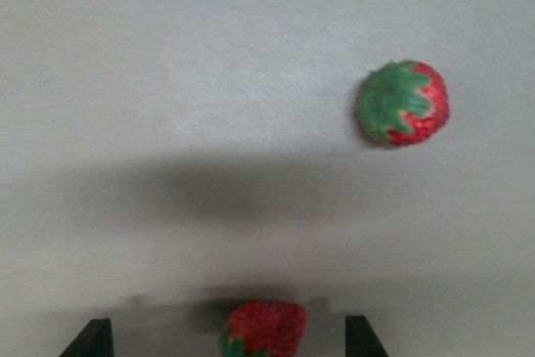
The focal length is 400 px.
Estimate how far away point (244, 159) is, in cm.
16.2
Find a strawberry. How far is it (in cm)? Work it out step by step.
Location: (264, 338)
Endpoints: (224, 329), (295, 352)
Size in pixels = sqrt((295 - 224)^2 + (352 - 329)^2) = 75 px
Physical size: about 3.0 cm
Depth = focal length * physical size / size in pixels = 400 * 3.0 / 75 = 16.0 cm
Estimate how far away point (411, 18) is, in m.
0.15
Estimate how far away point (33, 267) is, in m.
0.17
